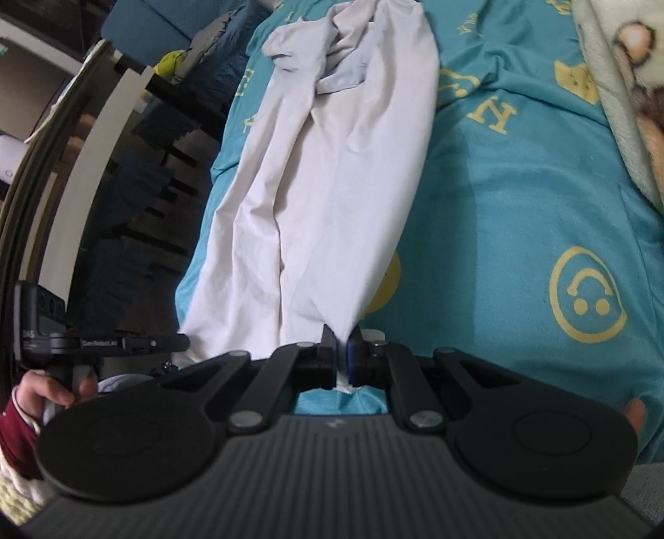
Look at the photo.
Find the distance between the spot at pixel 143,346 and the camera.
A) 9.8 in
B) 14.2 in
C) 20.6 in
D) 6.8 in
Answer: A) 9.8 in
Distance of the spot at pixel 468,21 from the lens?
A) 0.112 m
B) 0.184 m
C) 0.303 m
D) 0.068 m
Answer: C) 0.303 m
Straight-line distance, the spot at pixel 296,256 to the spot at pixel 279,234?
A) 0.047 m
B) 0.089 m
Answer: A) 0.047 m
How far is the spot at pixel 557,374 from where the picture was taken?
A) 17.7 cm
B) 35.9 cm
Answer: A) 17.7 cm
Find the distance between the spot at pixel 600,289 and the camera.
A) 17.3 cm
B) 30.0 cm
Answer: A) 17.3 cm
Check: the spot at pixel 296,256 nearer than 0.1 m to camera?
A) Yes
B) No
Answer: B) No
